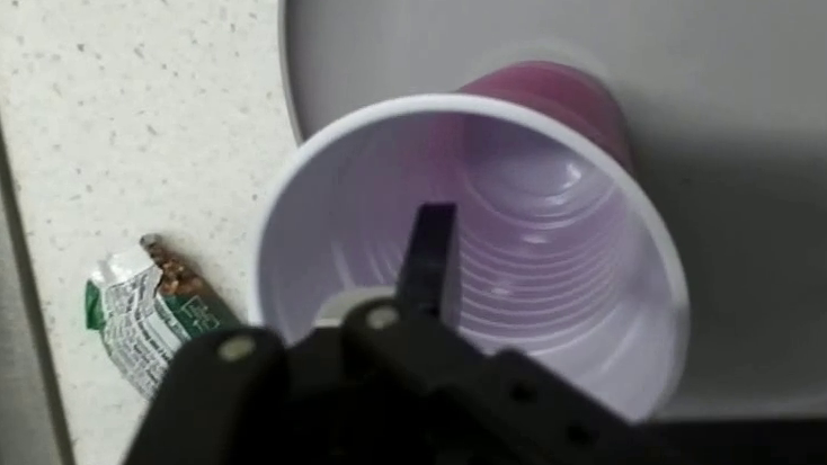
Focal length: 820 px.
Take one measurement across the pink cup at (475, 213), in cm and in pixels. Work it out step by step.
Actual size ≈ 7.8 cm
Edges: (286, 170), (678, 260)
Size in pixels = sqrt((678 - 286)^2 + (260 - 170)^2) = 402 px
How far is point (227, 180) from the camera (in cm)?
30.1
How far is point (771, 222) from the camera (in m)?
0.278
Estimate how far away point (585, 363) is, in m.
0.205
